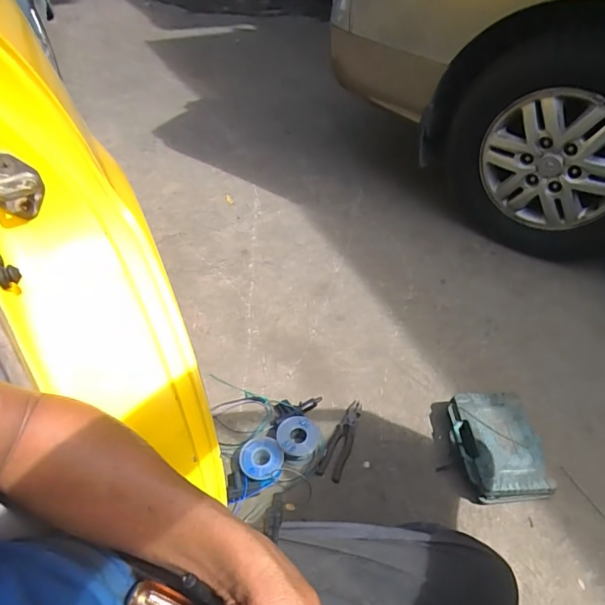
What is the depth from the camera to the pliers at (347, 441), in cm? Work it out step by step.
Edge pixels: (354, 401), (323, 475)
Actual size across the line of sight ≈ 19.6 cm
Size in pixels = √((354 − 323)² + (475 − 401)²) = 80 px
Focal length ≈ 440 px
Depth = focal length × actual size ÷ size in pixels = 440 × 19.6 ÷ 80 = 107.8 cm
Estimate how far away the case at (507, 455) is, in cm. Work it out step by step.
Edge pixels: (480, 393), (516, 501)
Actual size across the line of sight ≈ 26.8 cm
Size in pixels = √((516 − 480)² + (501 − 393)²) = 114 px
Depth = focal length × actual size ÷ size in pixels = 440 × 26.8 ÷ 114 = 103.4 cm
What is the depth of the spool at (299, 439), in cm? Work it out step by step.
Edge pixels: (275, 439), (323, 439)
Actual size across the line of sight ≈ 11.5 cm
Size in pixels = 323 − 275 = 48 px
Depth = focal length × actual size ÷ size in pixels = 440 × 11.5 ÷ 48 = 105.4 cm
